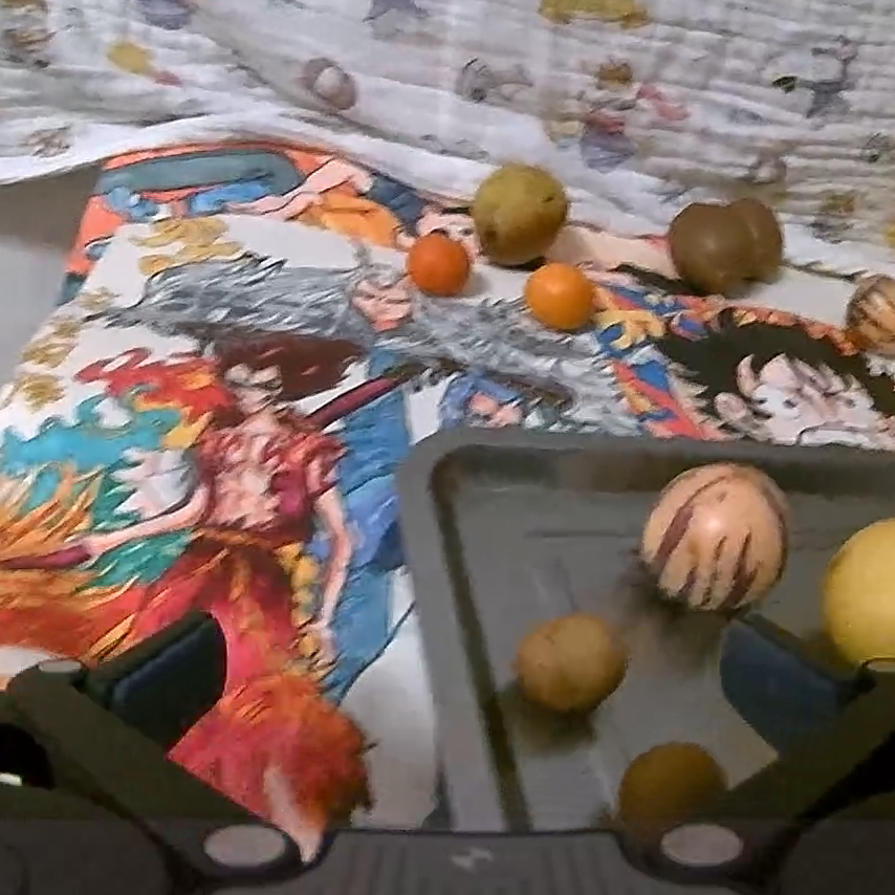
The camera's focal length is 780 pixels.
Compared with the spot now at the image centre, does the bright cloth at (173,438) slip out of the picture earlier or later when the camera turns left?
later

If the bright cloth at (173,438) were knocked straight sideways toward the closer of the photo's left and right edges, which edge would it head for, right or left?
left

